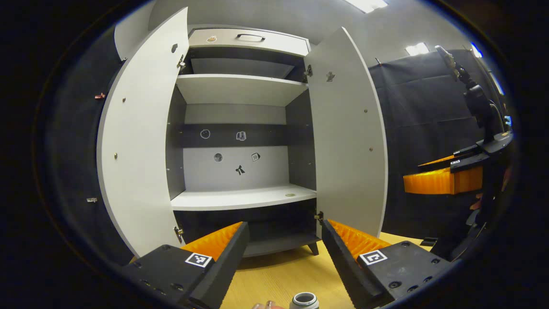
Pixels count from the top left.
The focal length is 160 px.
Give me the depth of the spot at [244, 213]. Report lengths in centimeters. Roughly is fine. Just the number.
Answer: 65
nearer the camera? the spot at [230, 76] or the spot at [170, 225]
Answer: spot at [170, 225]
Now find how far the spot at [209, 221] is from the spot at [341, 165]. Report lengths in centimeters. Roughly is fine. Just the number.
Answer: 62
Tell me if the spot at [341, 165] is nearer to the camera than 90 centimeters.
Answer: yes
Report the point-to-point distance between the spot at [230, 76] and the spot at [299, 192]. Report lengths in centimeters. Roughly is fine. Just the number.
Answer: 52
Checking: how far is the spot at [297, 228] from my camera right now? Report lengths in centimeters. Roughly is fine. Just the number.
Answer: 58
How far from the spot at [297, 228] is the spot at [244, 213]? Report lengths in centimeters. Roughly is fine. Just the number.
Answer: 25
